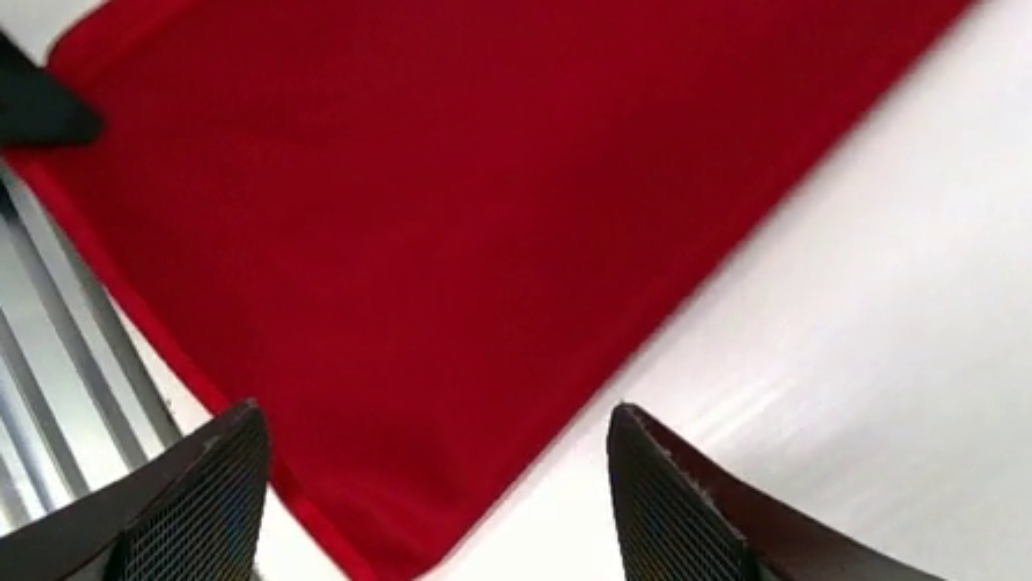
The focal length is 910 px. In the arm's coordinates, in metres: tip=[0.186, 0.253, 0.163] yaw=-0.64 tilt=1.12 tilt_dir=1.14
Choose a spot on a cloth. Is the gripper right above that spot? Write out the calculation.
Cloth: pixel (447, 112)
Going straight down, the gripper lands at: (622, 461)
Gap right in the picture: about -0.059 m
Gap up in the picture: about 0.124 m
Picture right, in the arm's axes = (cos(yaw), sin(yaw)) = (cos(-0.64), sin(-0.64)) = (0.802, -0.597)
Picture up, in the arm's axes = (-sin(yaw), cos(yaw)) = (0.597, 0.802)
Move = gap right * picture right + gap up * picture up = -0.059 * (0.802, -0.597) + 0.124 * (0.597, 0.802) = (0.027, 0.135) m
Goal = tip + move = (0.186, 0.253) + (0.027, 0.135) = (0.213, 0.388) m
Distance to move = sqrt(0.027^2 + 0.135^2) = 0.138 m
Lined up (within 0.02 m)? 0.138 >= 0.02, so no
